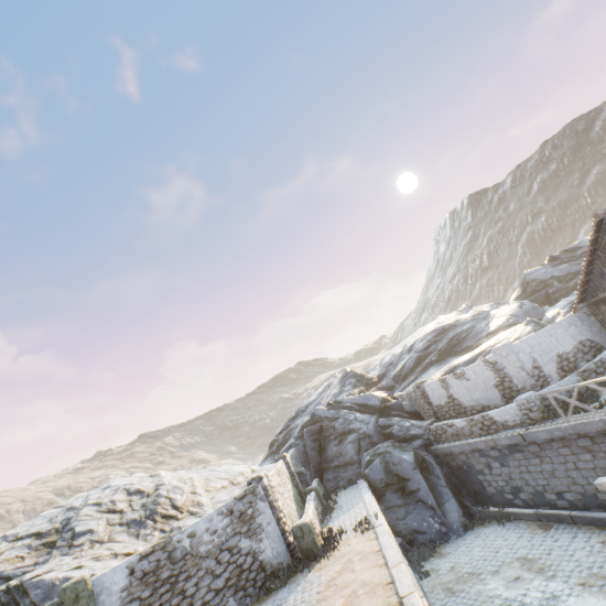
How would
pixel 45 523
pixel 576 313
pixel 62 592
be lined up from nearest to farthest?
pixel 62 592
pixel 576 313
pixel 45 523

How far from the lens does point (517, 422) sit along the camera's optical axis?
47.1 ft

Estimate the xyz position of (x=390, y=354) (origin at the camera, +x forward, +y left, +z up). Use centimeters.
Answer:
(3665, -905, -543)

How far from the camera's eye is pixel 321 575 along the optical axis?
1031 cm

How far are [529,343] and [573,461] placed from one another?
15.7 feet

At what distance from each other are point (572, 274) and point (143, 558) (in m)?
35.9

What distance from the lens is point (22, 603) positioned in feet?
34.4

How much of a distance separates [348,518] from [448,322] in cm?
2289

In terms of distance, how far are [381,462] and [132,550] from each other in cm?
1202

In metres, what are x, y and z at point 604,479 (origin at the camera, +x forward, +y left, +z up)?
(8.36, -7.08, -4.19)

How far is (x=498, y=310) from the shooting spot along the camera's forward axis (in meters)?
30.6

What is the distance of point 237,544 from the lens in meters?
11.4

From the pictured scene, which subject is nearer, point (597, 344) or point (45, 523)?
point (597, 344)

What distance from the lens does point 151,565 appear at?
10161 millimetres

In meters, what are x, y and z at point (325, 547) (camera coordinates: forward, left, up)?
(11.85, -0.76, -8.37)

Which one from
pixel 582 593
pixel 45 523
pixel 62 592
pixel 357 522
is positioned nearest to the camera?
pixel 62 592

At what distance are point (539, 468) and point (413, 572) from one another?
6635 millimetres

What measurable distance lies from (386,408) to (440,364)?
8.26 meters

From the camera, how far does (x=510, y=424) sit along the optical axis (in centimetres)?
1466

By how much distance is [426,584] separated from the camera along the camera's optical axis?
1347 centimetres

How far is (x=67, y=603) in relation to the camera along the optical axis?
8895mm

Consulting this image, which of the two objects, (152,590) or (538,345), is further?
(538,345)

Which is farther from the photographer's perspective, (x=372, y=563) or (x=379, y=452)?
(x=379, y=452)
